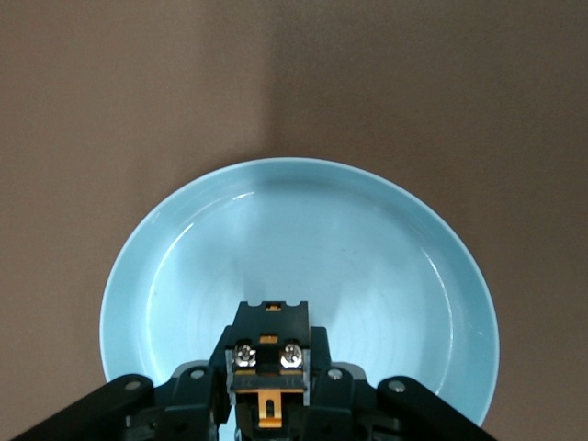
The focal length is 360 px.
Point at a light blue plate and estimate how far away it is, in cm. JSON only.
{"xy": [292, 230], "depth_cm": 16.7}
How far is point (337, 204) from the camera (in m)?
0.162
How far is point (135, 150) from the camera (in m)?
0.172
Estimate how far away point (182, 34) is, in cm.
16.0
